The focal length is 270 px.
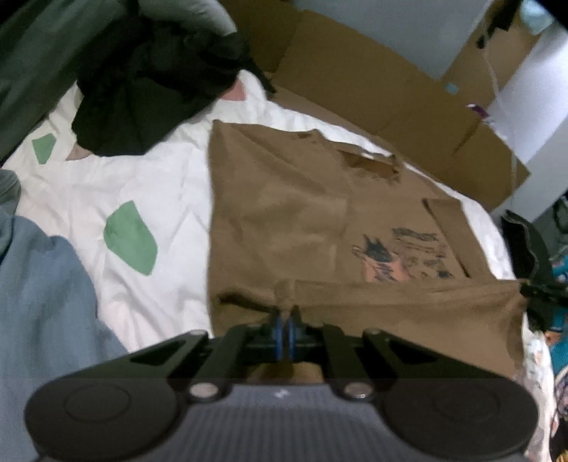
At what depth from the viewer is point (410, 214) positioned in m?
0.391

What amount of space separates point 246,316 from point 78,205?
0.651 feet

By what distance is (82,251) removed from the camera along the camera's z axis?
0.179 meters

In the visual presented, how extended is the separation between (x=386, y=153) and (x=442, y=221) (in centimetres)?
18.9

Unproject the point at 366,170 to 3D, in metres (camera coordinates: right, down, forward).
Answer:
(0.141, -0.130, 0.407)

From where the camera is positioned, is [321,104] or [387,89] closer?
[387,89]

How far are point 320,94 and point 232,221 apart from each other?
51.2 cm

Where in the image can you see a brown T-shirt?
(284, 220)

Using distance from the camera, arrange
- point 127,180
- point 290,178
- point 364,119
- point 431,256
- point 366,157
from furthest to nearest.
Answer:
1. point 364,119
2. point 366,157
3. point 431,256
4. point 290,178
5. point 127,180

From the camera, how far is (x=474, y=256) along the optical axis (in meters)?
0.419

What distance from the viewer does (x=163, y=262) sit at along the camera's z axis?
7.96 inches

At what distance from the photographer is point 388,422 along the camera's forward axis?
0.044m

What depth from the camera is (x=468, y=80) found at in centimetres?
56.6

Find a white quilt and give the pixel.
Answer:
(171, 198)

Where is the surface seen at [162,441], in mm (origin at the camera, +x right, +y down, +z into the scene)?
(-24, 38, 37)

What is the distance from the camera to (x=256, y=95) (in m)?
0.363

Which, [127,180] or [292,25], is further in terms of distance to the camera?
[292,25]

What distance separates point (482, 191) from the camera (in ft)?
1.886

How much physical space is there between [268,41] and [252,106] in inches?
12.80
